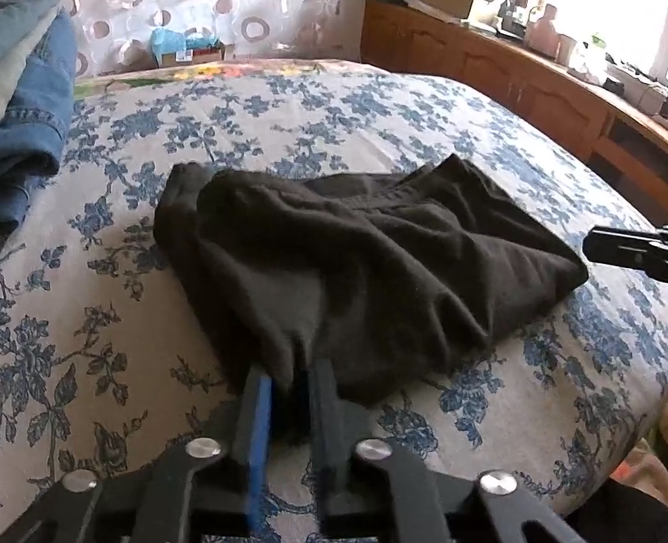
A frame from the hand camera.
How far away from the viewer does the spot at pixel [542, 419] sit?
6.2 inches
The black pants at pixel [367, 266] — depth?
6.3 inches
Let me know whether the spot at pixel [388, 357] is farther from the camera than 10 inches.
no
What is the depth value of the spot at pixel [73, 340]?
5.8 inches
